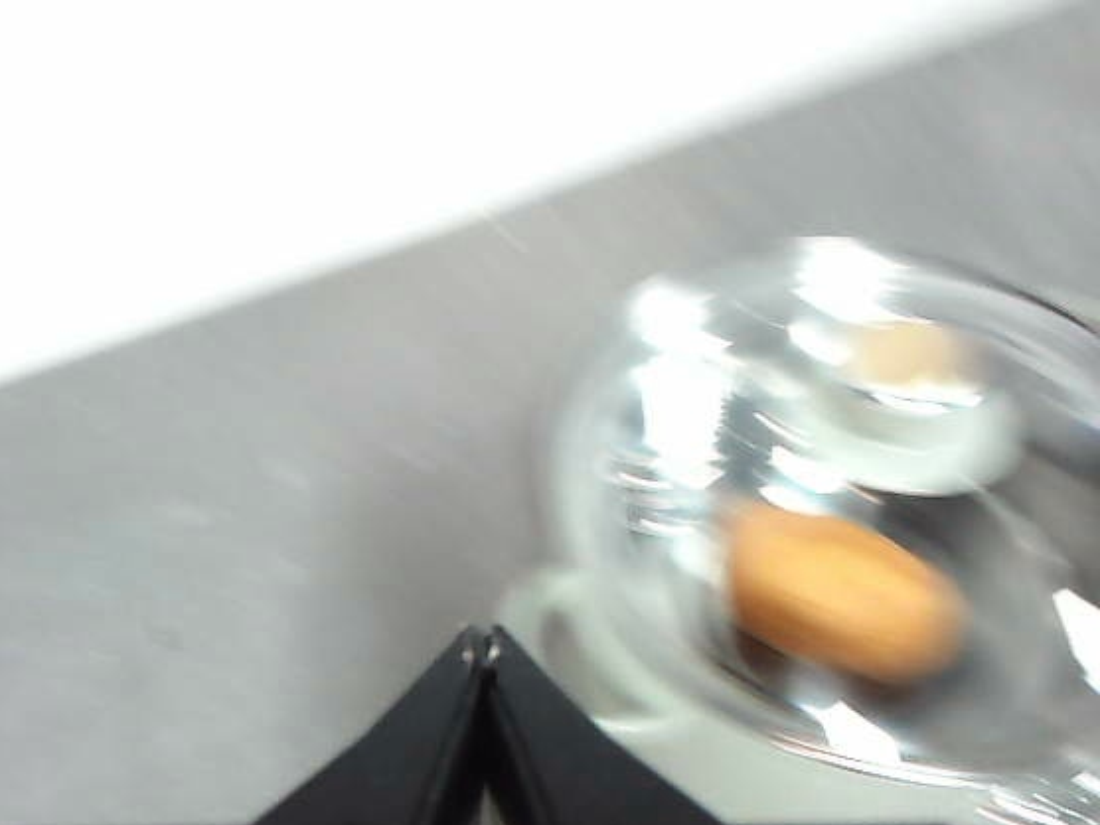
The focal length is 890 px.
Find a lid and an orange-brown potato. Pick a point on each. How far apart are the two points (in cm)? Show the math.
Lid: pixel (707, 395), depth: about 40.2 cm
Orange-brown potato: pixel (842, 591), depth: about 35.3 cm
Gap across the image: about 9.1 cm
Depth gap = 40.2 - 35.3 = 4.9 cm
Straight-line distance = sqrt(gap across the image^2 + depth gap^2) = sqrt(9.1^2 + 4.9^2) = 10.3 cm
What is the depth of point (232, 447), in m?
0.597
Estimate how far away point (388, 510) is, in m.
0.543
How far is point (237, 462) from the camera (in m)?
0.587
